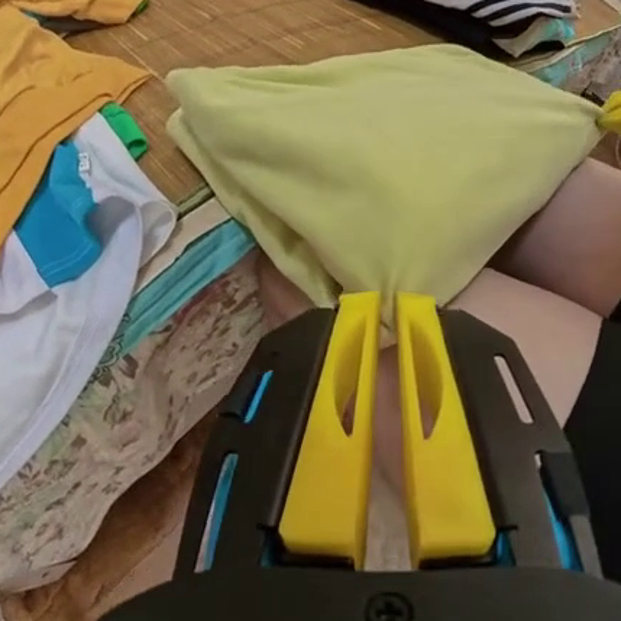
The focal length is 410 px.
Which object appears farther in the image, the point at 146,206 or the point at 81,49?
the point at 81,49

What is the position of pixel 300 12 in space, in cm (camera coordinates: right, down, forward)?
(-3.7, -42.8, 50.4)

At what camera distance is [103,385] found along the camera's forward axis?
305mm

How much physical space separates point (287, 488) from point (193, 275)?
25.1cm

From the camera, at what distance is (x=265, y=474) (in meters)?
0.075

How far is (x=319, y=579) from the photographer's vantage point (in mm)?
53

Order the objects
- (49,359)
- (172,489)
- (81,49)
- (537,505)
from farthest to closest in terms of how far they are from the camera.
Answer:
(172,489) → (81,49) → (49,359) → (537,505)

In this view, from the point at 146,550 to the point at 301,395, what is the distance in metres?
0.805

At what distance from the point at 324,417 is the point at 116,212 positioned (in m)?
0.247

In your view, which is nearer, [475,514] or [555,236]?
[475,514]

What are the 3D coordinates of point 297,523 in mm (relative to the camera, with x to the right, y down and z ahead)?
(-4, 37, 67)

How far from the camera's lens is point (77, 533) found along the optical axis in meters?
0.413

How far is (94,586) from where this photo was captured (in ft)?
2.104

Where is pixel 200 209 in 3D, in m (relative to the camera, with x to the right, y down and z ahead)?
(-0.089, -0.079, 0.318)

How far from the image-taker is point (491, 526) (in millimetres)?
59

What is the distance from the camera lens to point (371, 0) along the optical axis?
0.532 meters

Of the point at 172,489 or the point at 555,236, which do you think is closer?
the point at 555,236

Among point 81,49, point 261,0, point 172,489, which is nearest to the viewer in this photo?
point 81,49

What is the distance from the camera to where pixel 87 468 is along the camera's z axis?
36.2cm

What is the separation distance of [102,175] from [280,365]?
308mm

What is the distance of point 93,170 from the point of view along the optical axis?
32.2 cm

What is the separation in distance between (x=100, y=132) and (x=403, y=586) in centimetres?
40.0
